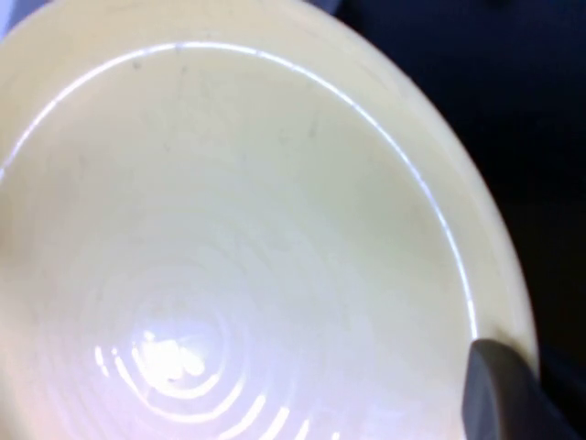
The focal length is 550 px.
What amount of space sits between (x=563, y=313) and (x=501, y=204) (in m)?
0.052

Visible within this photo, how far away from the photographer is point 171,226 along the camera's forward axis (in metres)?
0.179

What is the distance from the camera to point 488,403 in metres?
0.100

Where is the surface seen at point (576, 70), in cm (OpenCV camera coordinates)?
(11.9, -6.8, 23.4)

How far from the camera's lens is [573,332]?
224 mm

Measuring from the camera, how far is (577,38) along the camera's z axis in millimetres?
236

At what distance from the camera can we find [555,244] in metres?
0.230

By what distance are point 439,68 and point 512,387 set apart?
0.211m

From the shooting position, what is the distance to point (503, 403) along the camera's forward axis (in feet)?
0.299

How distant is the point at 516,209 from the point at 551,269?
29 mm

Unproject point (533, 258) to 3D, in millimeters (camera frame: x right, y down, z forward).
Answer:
(101, 11, 234)

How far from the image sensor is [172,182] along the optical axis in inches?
7.00

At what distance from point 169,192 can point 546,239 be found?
155 mm

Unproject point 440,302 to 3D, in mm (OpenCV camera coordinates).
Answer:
(39, 18, 146)

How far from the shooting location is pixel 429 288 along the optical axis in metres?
0.147

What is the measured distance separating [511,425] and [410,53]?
0.234 meters

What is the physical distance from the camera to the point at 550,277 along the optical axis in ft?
0.752

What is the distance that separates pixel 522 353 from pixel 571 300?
0.441ft
